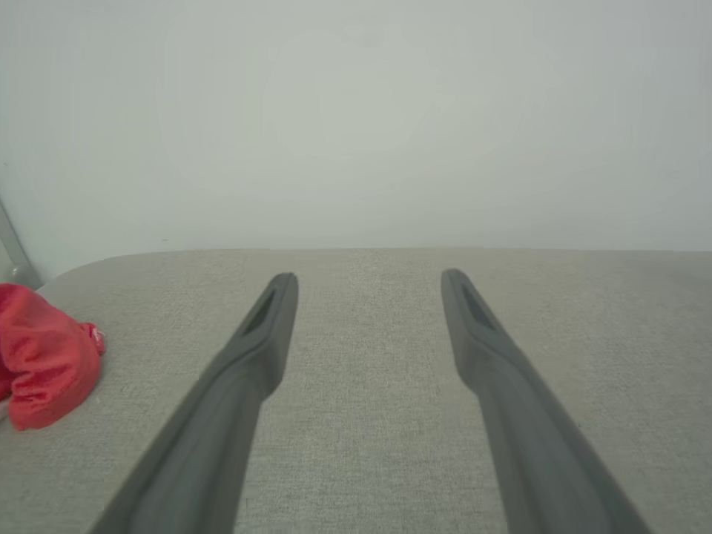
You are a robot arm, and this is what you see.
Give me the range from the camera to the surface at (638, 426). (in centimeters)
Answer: 22.3
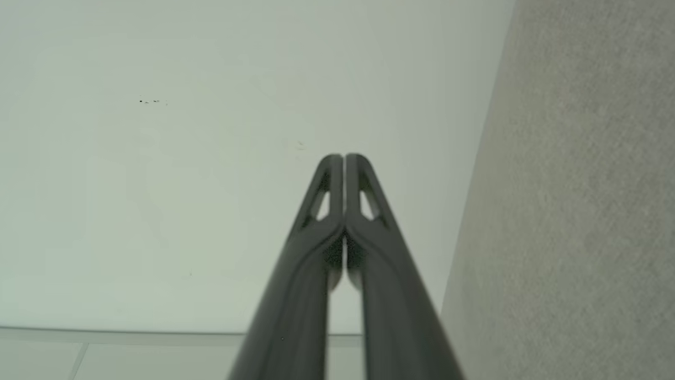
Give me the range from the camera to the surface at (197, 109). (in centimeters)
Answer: 67.0
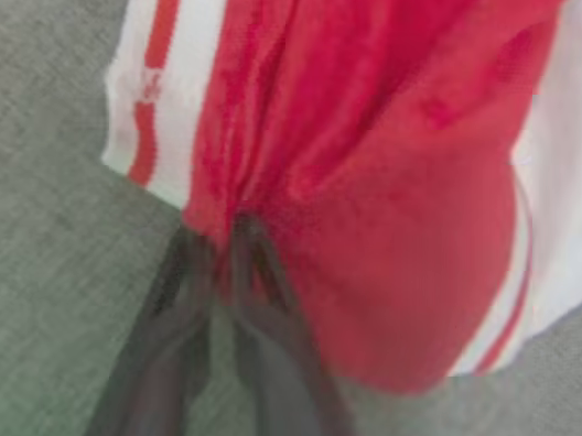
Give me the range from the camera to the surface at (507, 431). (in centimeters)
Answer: 11.5
